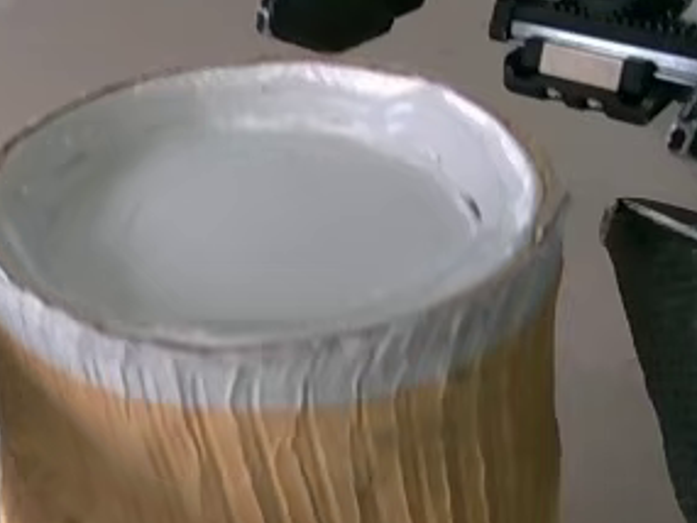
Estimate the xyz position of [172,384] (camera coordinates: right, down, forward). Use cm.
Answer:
(-1.4, 1.0, 7.4)

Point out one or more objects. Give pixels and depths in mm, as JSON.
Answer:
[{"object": "top cup", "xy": [270, 426], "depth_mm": 76}]

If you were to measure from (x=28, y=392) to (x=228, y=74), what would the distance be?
0.149 ft

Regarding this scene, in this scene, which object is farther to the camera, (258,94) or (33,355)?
(258,94)

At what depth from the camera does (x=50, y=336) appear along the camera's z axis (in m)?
0.08

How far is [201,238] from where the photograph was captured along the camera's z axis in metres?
0.09

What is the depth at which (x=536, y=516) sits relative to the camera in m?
0.10

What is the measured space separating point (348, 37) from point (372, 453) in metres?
0.14

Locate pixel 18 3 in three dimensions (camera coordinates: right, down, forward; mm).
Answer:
(-203, -160, 567)

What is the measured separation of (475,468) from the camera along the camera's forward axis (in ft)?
0.28

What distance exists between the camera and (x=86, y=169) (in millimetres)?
99

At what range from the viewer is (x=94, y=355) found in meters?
0.07

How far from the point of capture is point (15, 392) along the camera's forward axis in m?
0.08

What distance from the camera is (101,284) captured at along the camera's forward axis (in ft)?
0.26

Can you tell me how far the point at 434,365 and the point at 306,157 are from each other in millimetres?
32

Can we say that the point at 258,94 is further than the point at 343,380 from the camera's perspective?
Yes
